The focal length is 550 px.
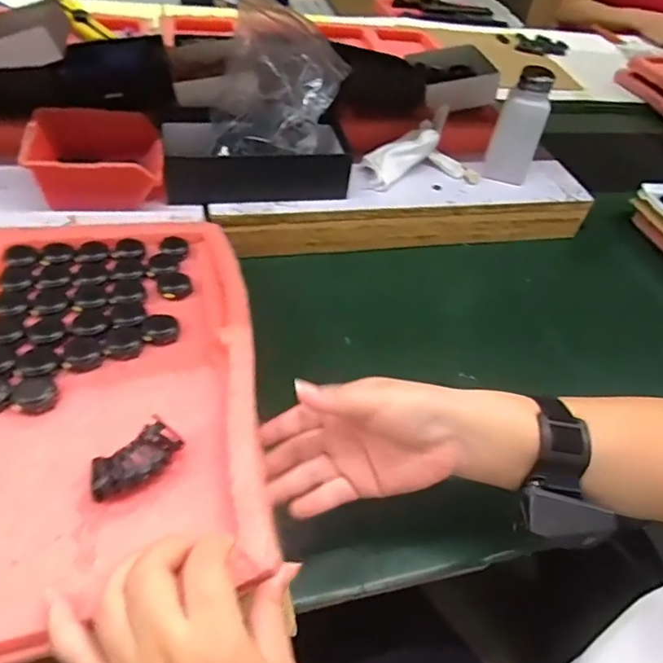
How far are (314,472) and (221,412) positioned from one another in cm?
7.8

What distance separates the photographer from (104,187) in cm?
55.8

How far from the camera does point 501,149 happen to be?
0.707 meters

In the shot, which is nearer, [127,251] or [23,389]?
[23,389]

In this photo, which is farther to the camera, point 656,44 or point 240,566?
point 656,44

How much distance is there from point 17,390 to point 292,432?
201mm

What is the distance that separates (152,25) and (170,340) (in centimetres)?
69.1

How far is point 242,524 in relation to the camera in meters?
0.308

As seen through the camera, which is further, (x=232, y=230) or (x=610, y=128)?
(x=610, y=128)

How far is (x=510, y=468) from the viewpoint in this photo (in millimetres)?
375

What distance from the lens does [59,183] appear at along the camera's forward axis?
544 millimetres

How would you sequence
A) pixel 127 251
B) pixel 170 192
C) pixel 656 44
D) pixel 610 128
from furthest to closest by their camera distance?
pixel 656 44 > pixel 610 128 > pixel 170 192 > pixel 127 251

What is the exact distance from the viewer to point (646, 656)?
27.2cm

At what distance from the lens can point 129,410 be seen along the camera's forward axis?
0.397 meters

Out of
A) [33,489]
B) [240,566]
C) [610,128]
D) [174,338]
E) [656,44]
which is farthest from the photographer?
[656,44]

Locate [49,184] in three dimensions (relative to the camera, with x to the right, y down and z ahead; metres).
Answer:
(-0.278, -0.145, 0.543)

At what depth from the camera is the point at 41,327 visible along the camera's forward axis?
0.449 meters

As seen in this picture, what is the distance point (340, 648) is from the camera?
0.513 m

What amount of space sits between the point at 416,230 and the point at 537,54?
0.860 m

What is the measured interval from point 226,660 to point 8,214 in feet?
1.649

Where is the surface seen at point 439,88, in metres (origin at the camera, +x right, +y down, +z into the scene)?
(0.147, -0.331, 0.737)

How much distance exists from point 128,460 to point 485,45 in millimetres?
1318

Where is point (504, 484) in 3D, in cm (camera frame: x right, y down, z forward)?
(12.1, 10.7, 38.1)
